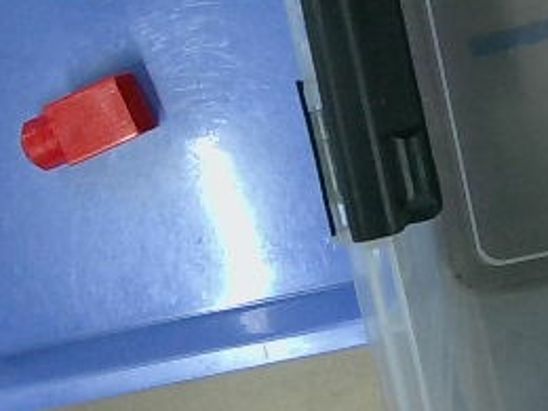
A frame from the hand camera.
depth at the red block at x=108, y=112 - 18.3 in.
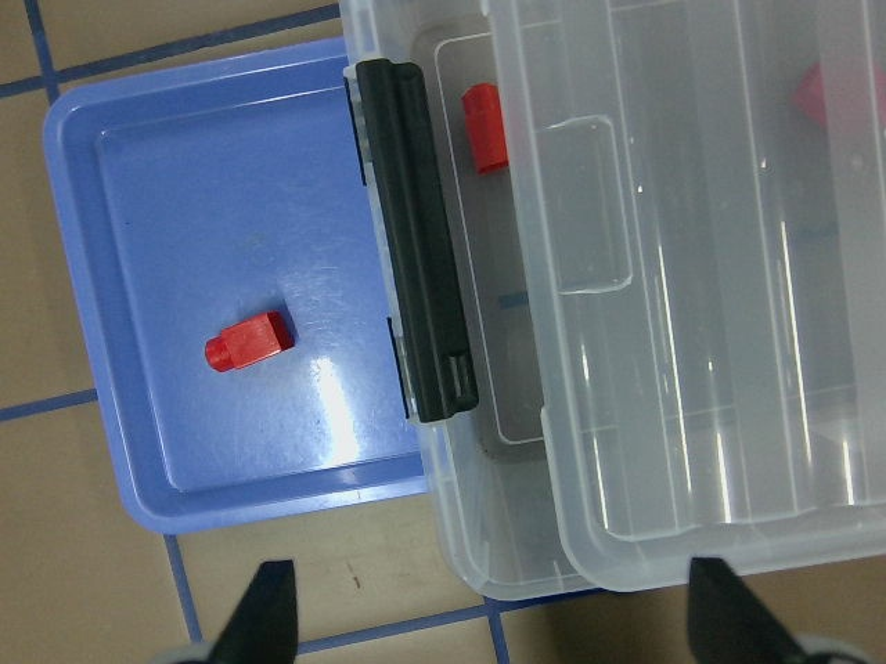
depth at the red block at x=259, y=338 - 18.5 in.
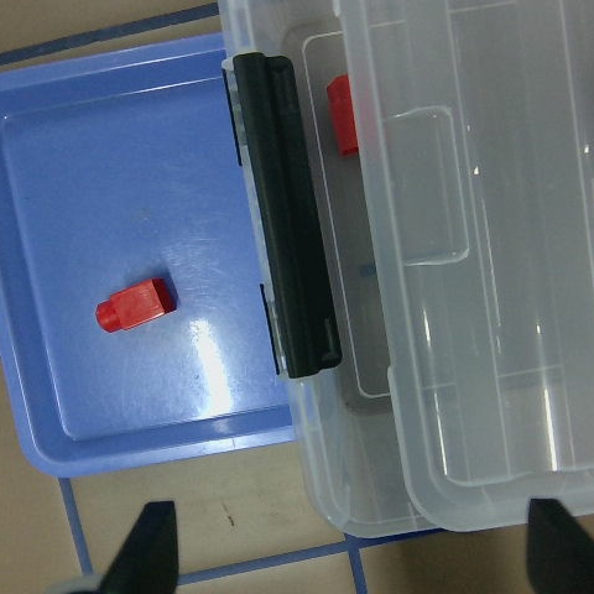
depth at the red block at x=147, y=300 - 18.5 in.
